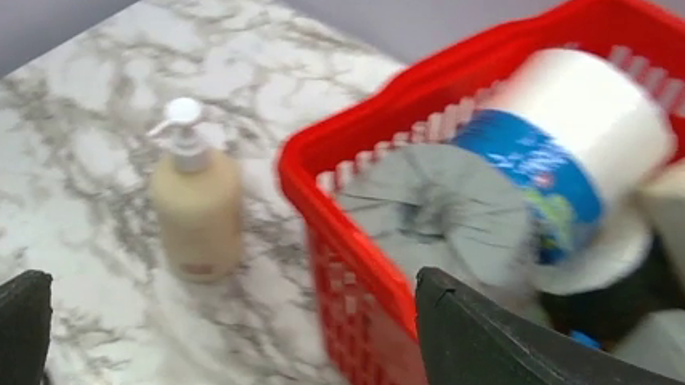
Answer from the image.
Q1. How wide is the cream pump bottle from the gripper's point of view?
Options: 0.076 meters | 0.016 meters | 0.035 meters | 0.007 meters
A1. 0.076 meters

